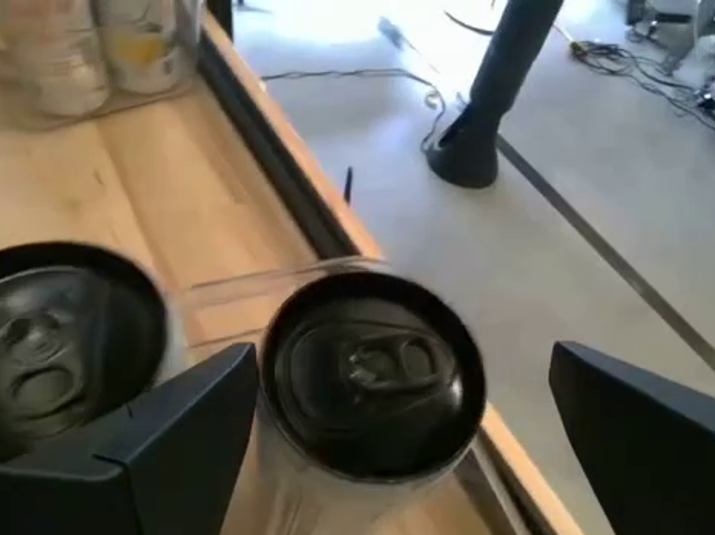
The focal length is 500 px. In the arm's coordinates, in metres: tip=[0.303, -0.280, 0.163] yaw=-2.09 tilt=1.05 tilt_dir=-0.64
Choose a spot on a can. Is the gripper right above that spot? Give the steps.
Can: at (137, 22)
Going straight down, the gripper lands at: (402, 376)
Error right in the image ≈ -0.152 m
Error up in the image ≈ 0.302 m
Image right, in the arm's axes = (cos(yaw), sin(yaw)) = (cos(-2.09), sin(-2.09)) = (-0.496, -0.868)
Image up, in the arm's axes = (-sin(yaw), cos(yaw)) = (0.868, -0.496)
Move = error right * image right + error up * image up = -0.152 * (-0.496, -0.868) + 0.302 * (0.868, -0.496) = (0.338, -0.018) m
New position = tip + move = (0.303, -0.280) + (0.338, -0.018) = (0.641, -0.298) m
Length of the move = sqrt(0.338^2 + (-0.018)^2) = 0.338 m
Lined up (within 0.02 m)? 0.338 >= 0.02, so no
